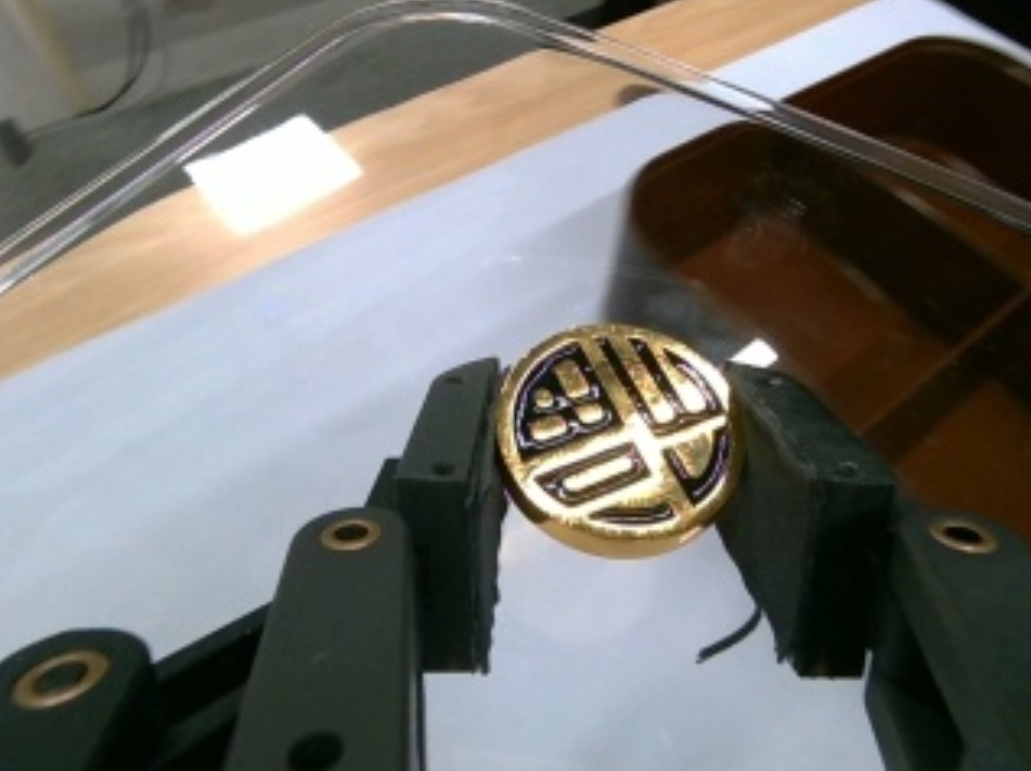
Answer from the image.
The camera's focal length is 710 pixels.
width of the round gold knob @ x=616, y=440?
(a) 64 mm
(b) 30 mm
b
